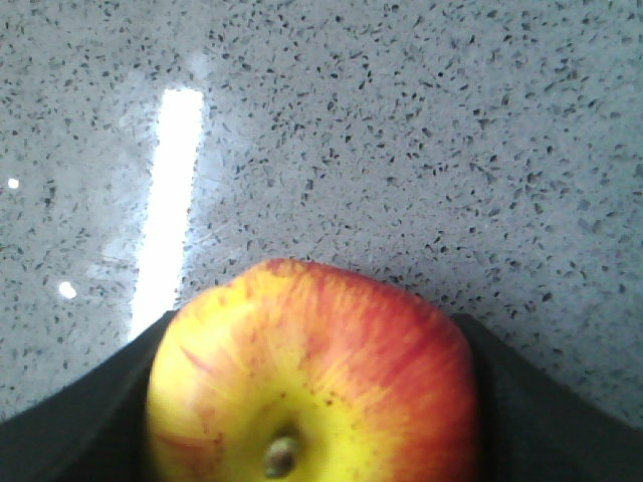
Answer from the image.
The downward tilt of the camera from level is 80°.
